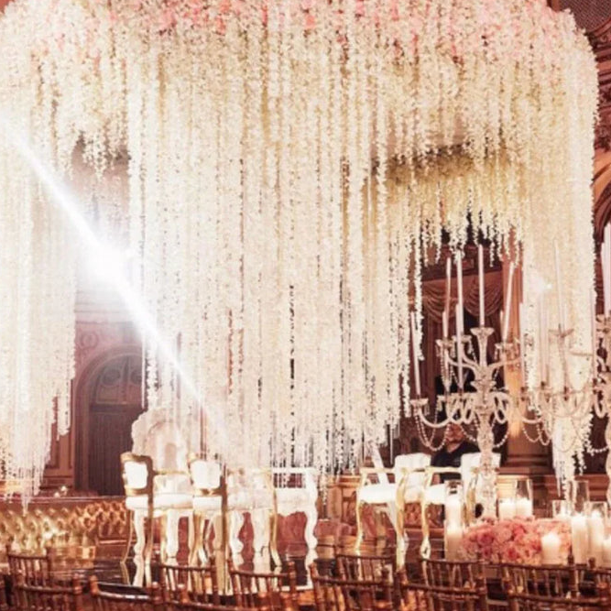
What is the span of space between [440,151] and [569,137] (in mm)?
1599

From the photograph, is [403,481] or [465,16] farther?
[403,481]

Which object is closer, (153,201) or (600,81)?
(153,201)

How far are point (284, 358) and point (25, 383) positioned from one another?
67.7 inches

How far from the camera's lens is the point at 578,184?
26.4 ft

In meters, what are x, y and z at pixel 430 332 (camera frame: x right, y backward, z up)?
(1.39, -15.71, -0.30)

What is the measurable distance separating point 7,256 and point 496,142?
295cm

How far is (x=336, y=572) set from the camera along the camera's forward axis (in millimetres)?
7025

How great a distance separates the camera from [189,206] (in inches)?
289

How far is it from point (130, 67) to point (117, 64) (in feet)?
0.26

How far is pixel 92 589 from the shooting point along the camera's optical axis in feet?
15.7

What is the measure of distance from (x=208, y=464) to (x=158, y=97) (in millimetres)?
3112

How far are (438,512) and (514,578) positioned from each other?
7.32 meters

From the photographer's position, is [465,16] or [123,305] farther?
[123,305]

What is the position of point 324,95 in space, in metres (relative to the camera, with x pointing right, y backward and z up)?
(0.10, -7.17, 1.07)

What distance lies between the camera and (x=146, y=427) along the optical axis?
10.7 m

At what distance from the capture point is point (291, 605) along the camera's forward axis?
13.7 ft

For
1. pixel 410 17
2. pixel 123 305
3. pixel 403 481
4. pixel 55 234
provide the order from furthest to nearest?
pixel 123 305
pixel 403 481
pixel 55 234
pixel 410 17

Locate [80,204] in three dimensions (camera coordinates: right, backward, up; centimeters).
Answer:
(-145, -903, 65)

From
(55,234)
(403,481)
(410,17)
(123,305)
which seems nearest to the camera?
(410,17)

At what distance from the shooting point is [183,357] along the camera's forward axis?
8160mm

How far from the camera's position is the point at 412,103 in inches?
306

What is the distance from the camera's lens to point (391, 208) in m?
9.85
